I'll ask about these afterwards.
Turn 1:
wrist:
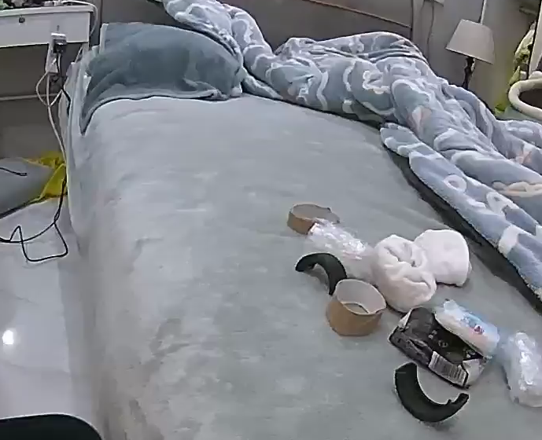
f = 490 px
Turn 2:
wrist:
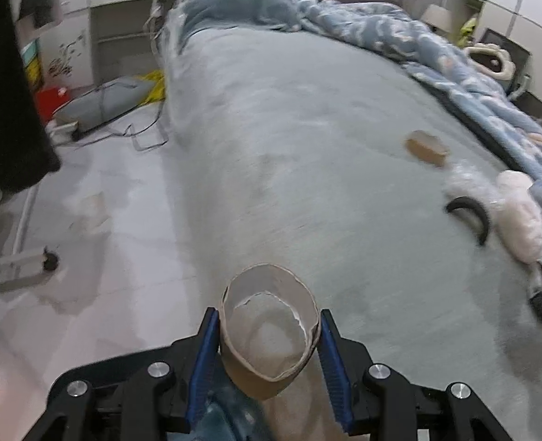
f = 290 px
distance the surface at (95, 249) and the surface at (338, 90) 25.7 inches
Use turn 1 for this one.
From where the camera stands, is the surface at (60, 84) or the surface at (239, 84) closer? the surface at (239, 84)
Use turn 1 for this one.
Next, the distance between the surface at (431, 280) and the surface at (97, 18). 65.1 inches
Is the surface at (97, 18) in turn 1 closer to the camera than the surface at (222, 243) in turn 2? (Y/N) N
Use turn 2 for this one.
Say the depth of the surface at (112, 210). 28.5 inches
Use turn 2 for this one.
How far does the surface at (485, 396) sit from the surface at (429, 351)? 2.1 inches
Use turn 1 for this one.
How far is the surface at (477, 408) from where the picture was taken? 11.7 inches
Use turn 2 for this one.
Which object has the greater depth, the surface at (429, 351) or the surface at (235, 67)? the surface at (235, 67)
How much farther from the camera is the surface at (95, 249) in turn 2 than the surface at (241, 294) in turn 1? 9.4 inches
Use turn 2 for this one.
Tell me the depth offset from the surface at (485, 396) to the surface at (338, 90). 11.2 inches
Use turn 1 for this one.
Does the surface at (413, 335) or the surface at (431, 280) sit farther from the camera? the surface at (431, 280)
